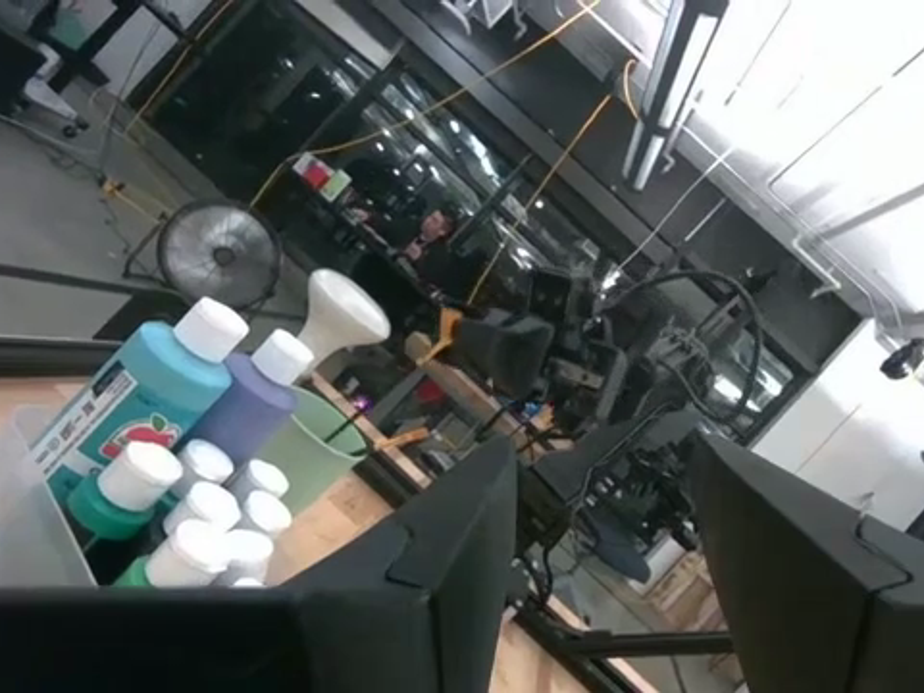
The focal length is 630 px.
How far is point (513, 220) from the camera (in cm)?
455.0
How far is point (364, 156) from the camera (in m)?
4.482
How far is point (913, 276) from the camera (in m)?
3.711
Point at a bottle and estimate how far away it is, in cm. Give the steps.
Location: (151, 393)
Edge pixels: (105, 366), (180, 437)
Size in the image = sqrt((180 - 105)^2 + (437 - 366)^2) = 103 px
True size: about 4.7 cm
Distance = focal length * true size / size in the image = 630 * 4.7 / 103 = 28.7 cm
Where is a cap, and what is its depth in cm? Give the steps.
Location: (210, 330)
Edge pixels: (191, 350), (230, 310)
Size in the image = sqrt((230 - 191)^2 + (350 - 310)^2) = 56 px
True size: about 2.7 cm
Distance = focal length * true size / size in the image = 630 * 2.7 / 56 = 30.4 cm
